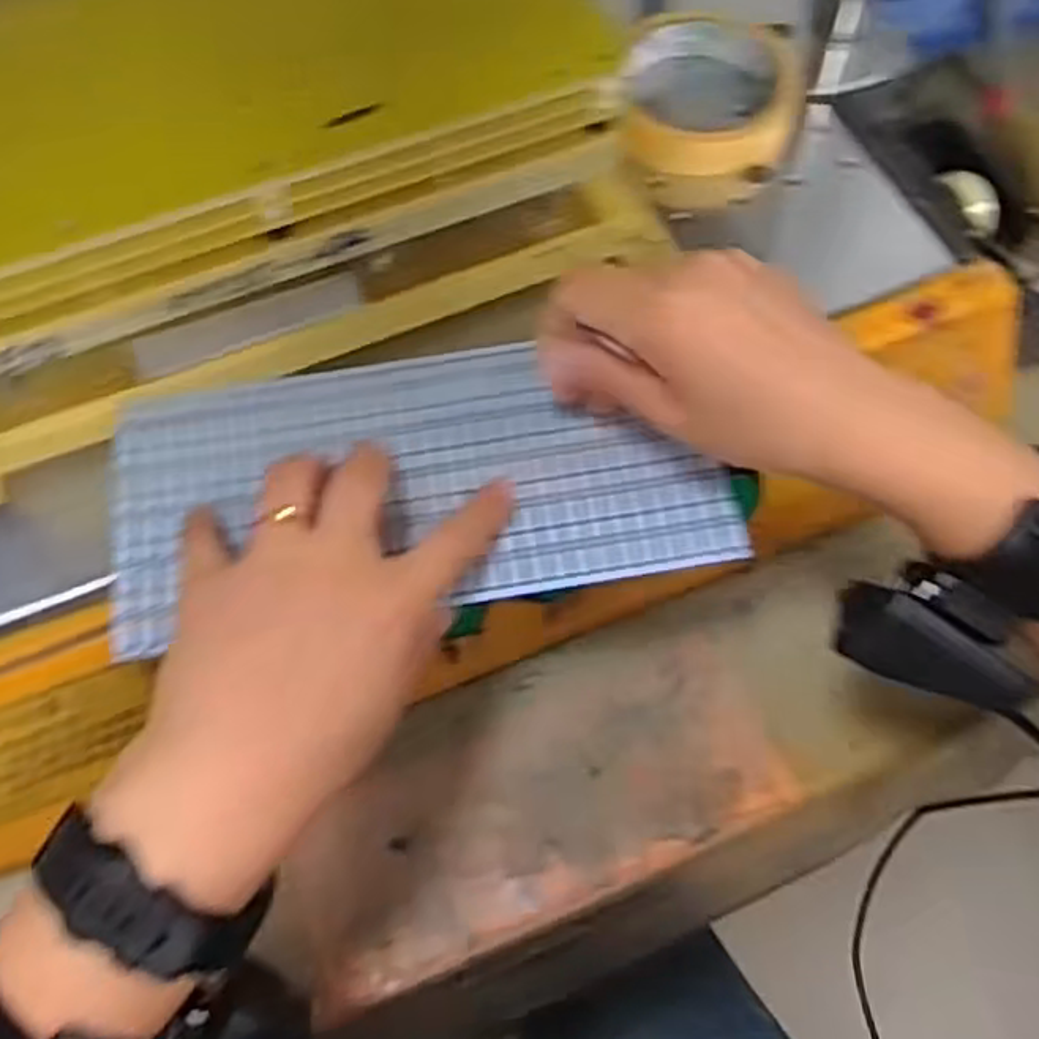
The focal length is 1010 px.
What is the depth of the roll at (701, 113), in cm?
49.5
